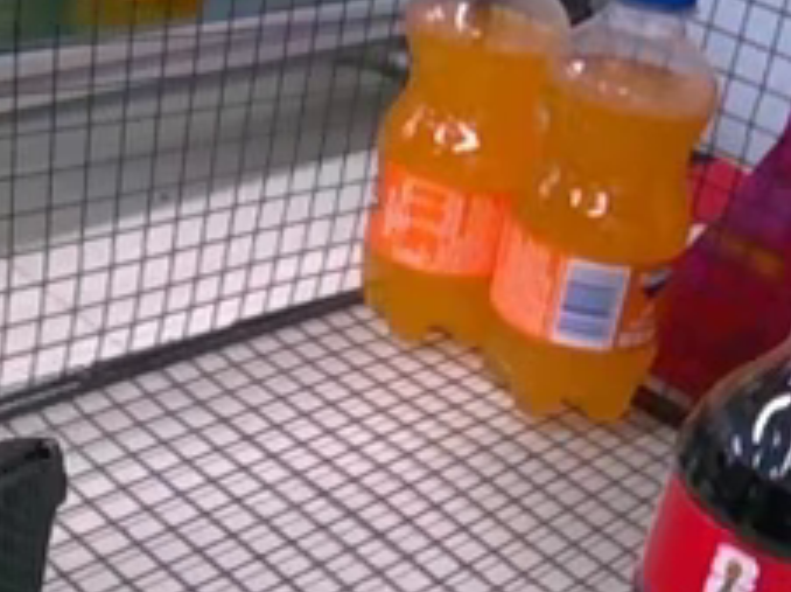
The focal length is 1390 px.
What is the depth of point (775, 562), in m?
0.279
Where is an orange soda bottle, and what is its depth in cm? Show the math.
Location: (603, 222)
Endpoints: (542, 164), (688, 203)
Size in pixels = √((688 − 542)² + (203 − 164)²) = 151 px
True size ≈ 4.9 cm
Depth = focal length × true size / size in pixels = 1390 × 4.9 / 151 = 45.1 cm
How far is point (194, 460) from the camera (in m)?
0.431
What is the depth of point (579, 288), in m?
0.447
